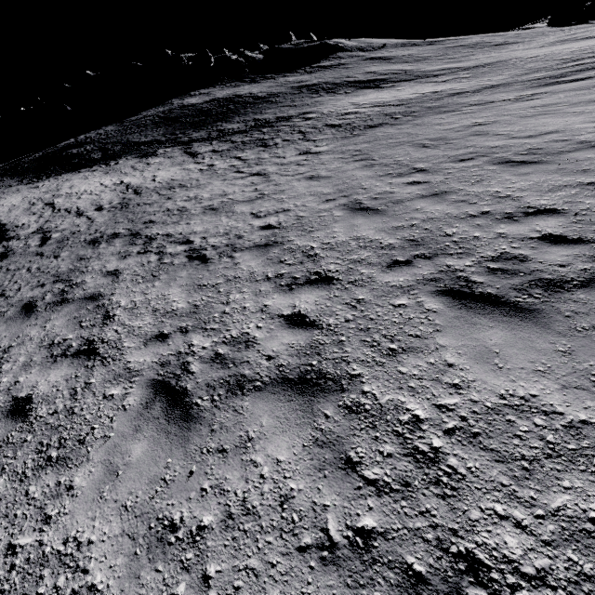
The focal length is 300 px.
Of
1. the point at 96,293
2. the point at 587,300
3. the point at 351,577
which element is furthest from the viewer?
the point at 96,293

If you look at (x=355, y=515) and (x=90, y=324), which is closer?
(x=355, y=515)

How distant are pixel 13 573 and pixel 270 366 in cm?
280

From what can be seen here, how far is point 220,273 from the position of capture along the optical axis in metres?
6.18

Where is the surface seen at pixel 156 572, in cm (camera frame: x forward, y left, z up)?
(228, 108, -211)

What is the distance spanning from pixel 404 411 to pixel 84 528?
3113mm

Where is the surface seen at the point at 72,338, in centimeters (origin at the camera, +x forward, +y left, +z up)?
(542, 411, -75)

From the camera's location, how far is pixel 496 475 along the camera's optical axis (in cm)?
228

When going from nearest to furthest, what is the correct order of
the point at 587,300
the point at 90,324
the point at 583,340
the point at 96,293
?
the point at 583,340 → the point at 587,300 → the point at 90,324 → the point at 96,293

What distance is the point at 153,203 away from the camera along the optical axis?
13.4 meters

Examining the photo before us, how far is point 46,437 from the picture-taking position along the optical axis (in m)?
3.65

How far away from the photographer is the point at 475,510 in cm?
214

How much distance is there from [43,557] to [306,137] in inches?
780

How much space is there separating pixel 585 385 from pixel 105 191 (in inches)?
849

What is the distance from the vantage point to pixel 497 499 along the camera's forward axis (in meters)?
2.16

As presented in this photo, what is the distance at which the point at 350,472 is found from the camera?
8.31 feet

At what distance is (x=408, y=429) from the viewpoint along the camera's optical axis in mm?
2721

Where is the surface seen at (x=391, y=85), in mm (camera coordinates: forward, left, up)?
(29734, -9431, 21139)

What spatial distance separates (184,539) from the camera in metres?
2.42

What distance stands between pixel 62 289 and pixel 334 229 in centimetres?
691

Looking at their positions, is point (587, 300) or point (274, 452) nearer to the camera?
point (274, 452)

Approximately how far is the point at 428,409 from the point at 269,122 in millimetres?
28385

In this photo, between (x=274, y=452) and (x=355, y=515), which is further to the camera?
(x=274, y=452)
